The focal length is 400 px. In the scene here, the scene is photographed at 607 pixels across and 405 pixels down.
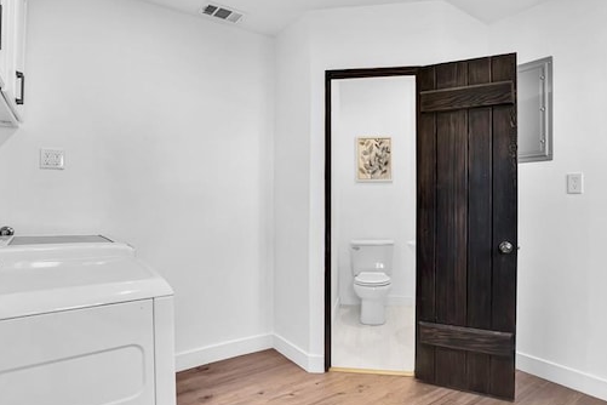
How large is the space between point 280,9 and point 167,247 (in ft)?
5.85

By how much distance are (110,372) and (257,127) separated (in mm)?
2229

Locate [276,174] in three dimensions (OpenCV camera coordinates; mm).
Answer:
(-203, -222, 3128)

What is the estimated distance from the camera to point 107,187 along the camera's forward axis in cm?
253

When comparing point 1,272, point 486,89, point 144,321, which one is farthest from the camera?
point 486,89

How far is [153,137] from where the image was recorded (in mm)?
2687

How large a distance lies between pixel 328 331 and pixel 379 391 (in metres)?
0.52

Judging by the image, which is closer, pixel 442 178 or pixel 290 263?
pixel 442 178

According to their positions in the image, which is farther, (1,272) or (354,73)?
(354,73)

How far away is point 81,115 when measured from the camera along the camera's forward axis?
2.46 metres

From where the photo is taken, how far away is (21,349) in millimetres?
1037

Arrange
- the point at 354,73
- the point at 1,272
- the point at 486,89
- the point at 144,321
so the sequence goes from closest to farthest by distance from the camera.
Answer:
the point at 144,321, the point at 1,272, the point at 486,89, the point at 354,73

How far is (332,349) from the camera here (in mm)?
3060

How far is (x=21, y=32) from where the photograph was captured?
2.11 metres

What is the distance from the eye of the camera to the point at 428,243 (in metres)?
2.52

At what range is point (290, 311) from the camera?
298 centimetres

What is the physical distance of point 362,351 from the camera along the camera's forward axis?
3044 mm

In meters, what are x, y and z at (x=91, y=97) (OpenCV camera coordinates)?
(-1.28, -0.63, 2.48)

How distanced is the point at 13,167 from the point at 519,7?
129 inches

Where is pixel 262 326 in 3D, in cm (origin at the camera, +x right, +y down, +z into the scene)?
(-31, 96, 314)

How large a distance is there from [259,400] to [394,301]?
2.27 m

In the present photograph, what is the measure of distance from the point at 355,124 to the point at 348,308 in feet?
6.37

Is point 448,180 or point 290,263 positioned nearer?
point 448,180
